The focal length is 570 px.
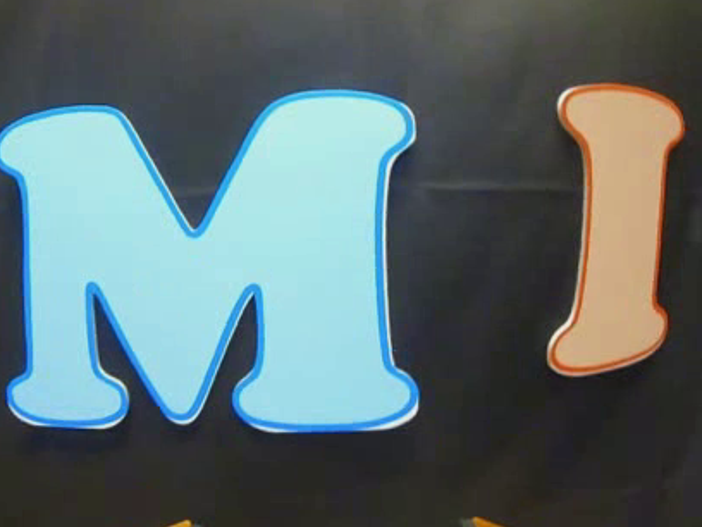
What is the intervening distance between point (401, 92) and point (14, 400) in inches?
17.09

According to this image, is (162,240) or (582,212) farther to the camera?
(582,212)

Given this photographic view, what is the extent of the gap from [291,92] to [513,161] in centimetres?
18.9

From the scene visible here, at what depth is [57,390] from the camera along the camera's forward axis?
39.1cm

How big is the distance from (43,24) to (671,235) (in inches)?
24.50

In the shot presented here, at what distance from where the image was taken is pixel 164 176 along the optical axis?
1.290ft

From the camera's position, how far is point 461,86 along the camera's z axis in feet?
1.385

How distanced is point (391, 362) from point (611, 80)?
1.153 feet

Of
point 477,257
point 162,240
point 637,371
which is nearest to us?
point 162,240

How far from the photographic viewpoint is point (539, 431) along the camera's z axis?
469mm

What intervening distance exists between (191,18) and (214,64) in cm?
5.6

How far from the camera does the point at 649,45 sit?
44.6cm

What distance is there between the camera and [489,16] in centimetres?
42.5

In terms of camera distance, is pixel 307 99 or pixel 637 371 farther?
pixel 637 371

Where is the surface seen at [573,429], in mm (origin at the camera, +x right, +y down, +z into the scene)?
(219, 180, 478)

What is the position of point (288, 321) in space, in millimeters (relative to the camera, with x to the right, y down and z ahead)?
(-46, 48, 399)

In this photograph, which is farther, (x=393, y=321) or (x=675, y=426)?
(x=675, y=426)

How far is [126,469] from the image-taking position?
0.408 meters

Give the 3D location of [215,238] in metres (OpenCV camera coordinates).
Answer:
(-0.099, -0.021, 0.392)

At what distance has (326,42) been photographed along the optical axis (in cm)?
41.0

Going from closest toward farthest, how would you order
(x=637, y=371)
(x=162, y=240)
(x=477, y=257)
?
(x=162, y=240), (x=477, y=257), (x=637, y=371)

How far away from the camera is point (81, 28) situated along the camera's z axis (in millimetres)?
388

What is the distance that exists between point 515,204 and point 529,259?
53 millimetres
